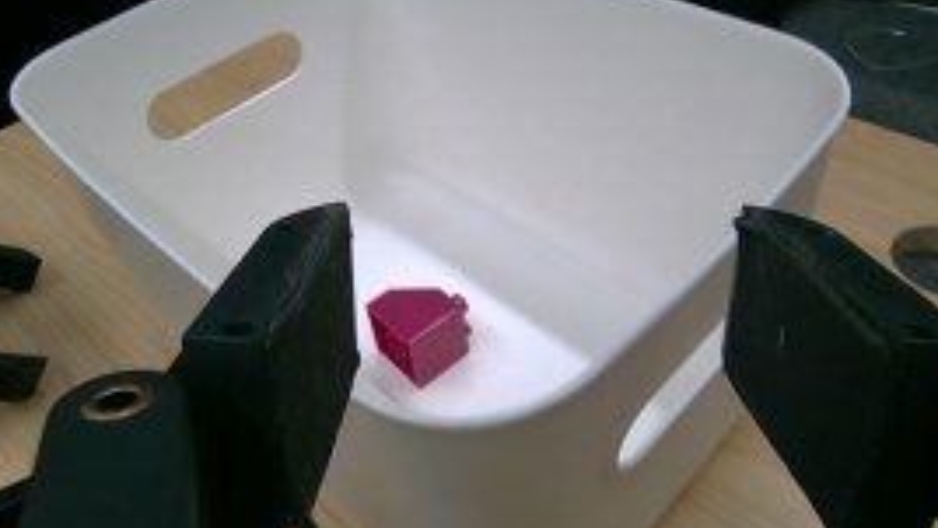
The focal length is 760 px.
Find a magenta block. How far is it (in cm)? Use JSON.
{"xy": [418, 333], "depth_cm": 31.5}
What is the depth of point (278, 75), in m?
0.556
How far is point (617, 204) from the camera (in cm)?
34.3
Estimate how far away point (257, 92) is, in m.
0.542
